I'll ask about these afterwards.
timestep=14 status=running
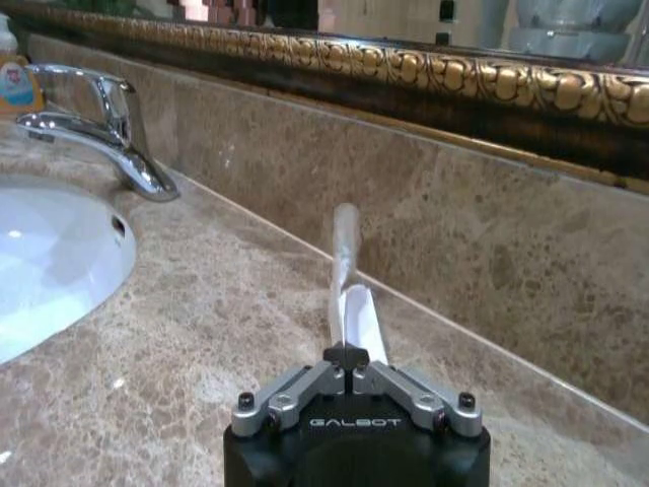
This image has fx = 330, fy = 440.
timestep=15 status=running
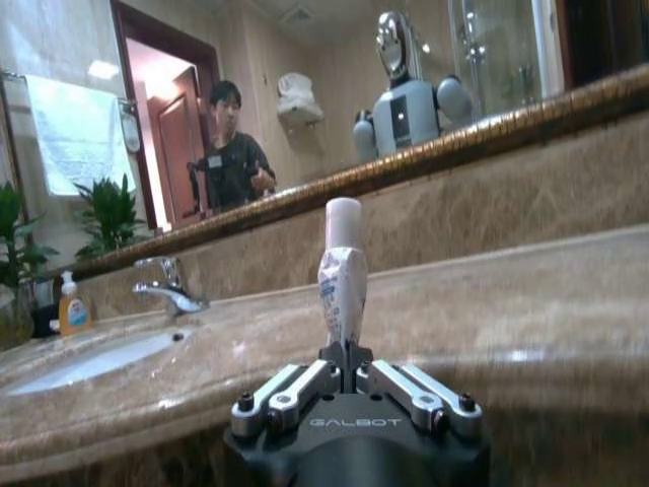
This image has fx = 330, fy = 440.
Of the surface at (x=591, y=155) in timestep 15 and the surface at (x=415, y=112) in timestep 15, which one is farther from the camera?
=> The surface at (x=415, y=112) in timestep 15 sits farther back.
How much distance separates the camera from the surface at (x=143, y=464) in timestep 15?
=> Maybe 0.305m.
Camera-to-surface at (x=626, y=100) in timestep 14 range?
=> Close to 0.203m.
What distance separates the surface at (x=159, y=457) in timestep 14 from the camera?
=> The surface at (x=159, y=457) in timestep 14 sits about 0.191m away.
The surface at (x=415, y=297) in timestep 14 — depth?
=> It's about 0.335m away.
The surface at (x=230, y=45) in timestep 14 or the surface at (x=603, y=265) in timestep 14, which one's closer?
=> The surface at (x=603, y=265) in timestep 14.
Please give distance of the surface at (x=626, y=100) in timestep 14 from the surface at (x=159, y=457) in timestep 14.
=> I get 0.324m.
